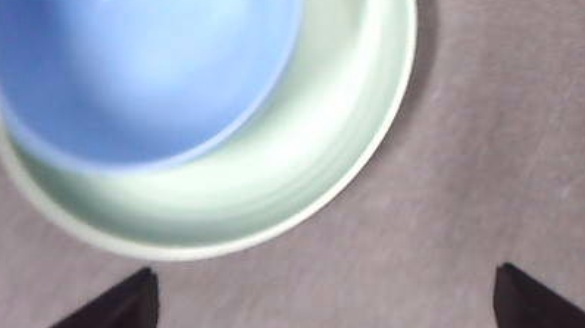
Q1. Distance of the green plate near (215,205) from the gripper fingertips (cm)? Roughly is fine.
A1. ~19 cm

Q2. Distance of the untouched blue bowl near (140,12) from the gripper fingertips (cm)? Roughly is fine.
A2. ~25 cm

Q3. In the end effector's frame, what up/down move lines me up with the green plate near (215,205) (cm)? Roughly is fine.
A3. 7 cm down

